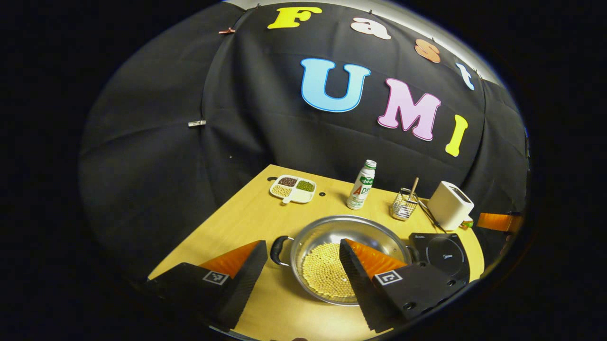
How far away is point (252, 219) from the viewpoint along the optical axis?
15.70 inches

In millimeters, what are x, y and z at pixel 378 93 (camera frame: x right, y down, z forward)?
(376, -454, 586)

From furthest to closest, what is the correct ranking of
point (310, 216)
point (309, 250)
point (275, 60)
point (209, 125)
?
point (209, 125) → point (275, 60) → point (310, 216) → point (309, 250)

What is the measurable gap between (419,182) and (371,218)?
1.695 feet

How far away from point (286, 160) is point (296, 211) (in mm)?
366

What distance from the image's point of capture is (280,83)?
1.971 ft

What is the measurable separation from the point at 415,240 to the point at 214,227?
0.566 meters

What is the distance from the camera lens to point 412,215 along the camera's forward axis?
498mm

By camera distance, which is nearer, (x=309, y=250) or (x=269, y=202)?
(x=309, y=250)

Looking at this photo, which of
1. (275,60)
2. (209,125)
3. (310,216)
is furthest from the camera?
(209,125)

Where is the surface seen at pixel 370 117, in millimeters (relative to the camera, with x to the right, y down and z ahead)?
(330, -312, 649)

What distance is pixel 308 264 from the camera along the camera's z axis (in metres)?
0.290

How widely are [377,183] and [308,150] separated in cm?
44.1

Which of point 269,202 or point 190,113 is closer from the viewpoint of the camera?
point 269,202

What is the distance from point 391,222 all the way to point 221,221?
565 mm

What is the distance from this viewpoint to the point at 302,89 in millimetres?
613

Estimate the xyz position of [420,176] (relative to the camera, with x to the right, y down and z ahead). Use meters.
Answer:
(0.689, 0.019, 0.697)

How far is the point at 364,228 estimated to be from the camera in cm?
35.7

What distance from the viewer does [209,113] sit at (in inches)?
24.92

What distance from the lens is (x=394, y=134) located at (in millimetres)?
661

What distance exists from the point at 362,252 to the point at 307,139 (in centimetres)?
66.8

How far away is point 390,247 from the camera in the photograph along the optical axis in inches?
11.56

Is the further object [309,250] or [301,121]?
[301,121]
